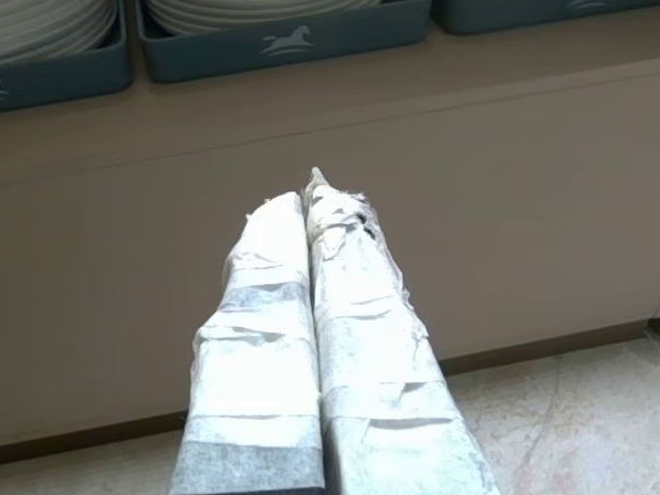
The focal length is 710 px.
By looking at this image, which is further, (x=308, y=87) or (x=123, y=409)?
(x=123, y=409)

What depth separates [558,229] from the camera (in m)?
0.731

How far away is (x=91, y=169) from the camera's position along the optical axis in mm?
547

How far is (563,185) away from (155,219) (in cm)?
38.1

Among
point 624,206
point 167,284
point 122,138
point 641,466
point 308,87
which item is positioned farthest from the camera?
point 641,466

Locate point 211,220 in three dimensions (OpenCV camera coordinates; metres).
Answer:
(-0.105, -0.023, 0.611)

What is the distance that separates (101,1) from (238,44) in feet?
0.450

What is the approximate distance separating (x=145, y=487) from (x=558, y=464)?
45.1 centimetres

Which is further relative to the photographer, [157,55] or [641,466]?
[641,466]

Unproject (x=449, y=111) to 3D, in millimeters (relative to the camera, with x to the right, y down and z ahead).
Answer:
(97, -113, 599)

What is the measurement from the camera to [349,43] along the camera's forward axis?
0.627m

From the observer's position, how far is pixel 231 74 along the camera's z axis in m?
0.613

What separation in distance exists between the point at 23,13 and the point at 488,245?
0.479 metres

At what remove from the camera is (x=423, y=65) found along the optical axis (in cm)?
61.9

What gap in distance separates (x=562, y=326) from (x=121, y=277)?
0.508m

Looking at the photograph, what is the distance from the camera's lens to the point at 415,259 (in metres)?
0.710

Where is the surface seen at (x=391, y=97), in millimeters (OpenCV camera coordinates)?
(49, -123, 589)

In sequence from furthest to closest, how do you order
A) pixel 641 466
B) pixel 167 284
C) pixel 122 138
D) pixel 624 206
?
1. pixel 641 466
2. pixel 624 206
3. pixel 167 284
4. pixel 122 138

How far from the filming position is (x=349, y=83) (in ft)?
1.981

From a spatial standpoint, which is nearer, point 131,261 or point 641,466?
point 131,261

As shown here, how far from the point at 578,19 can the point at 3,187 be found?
20.68 inches

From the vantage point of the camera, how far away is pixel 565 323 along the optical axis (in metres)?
0.841

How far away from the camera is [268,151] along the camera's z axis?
0.579m
